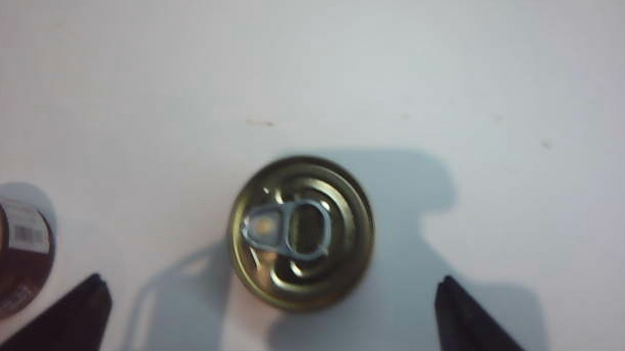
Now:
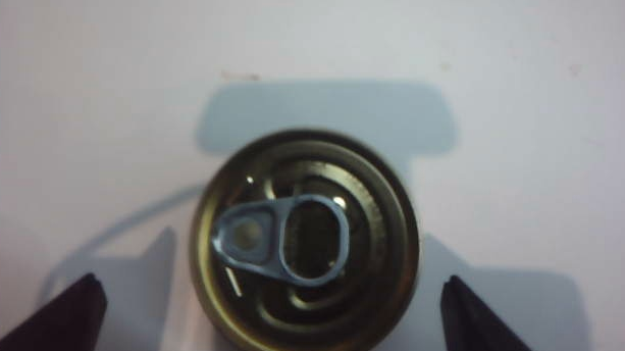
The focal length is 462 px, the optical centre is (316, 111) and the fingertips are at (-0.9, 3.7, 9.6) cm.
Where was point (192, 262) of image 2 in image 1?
[228, 244]
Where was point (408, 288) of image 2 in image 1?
[367, 261]
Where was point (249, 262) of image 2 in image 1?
[265, 244]
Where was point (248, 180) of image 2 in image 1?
[264, 190]
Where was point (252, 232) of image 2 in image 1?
[267, 224]
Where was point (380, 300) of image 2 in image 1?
[350, 269]
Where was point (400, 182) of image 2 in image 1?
[364, 193]
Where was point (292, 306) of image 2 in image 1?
[293, 274]
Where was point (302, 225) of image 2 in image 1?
[300, 221]
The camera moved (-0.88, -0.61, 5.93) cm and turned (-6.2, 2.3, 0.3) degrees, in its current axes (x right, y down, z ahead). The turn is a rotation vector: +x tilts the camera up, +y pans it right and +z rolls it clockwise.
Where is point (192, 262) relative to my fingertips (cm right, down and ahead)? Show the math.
In image 1: (228, 244)
Lens distortion: small
Without the rotation = (228, 244) rotated by (6.2, -2.3, -0.3) degrees = (212, 193)
Disparity in y = 193 - 262 = -69 px
Pixels from centre = 193 - 111 = 82 px
Depth = (focal length * move down - pixels from centre * move ahead) / disparity = (462 * (-0.61) - 82 * 5.93) / (-69) = (-281.82 - 486.26) / (-69) = -768.08 / (-69) = 11.1 cm
Right of the camera = (x - centre x) * depth / focal length = (192 - 316) * 11.1 / 462 = -3.0 cm
Down from the camera = (y - centre y) * depth / focal length = (262 - 111) * 11.1 / 462 = 3.6 cm
From the fingertips = (right, down, depth) - fingertips = (-3.0, 3.6, 11.1) - (-0.9, 3.7, 9.6) = (-2.1, -0.1, 1.5) cm
If I closed now, would that point be between the fingertips? maybe
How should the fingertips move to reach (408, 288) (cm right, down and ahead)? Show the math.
In image 1: (367, 261)
Lens distortion: small
Without the rotation = (367, 261) rotated by (6.2, -2.3, -0.3) degrees = (348, 207)
Disparity in y = 207 - 288 = -81 px
Pixels from centre = 207 - 111 = 96 px
Depth = (focal length * move down - pixels from centre * move ahead) / disparity = (462 * (-0.61) - 96 * 5.93) / (-81) = (-281.82 - 569.28) / (-81) = -851.1 / (-81) = 10.5 cm
Right of the camera = (x - centre x) * depth / focal length = (408 - 316) * 10.5 / 462 = 2.1 cm
Down from the camera = (y - centre y) * depth / focal length = (288 - 111) * 10.5 / 462 = 4.0 cm
From the fingertips = (right, down, depth) - fingertips = (2.1, 4.0, 10.5) - (-0.9, 3.7, 9.6) = (3.0, 0.3, 0.9) cm
If I closed now, would that point be between the fingertips? maybe
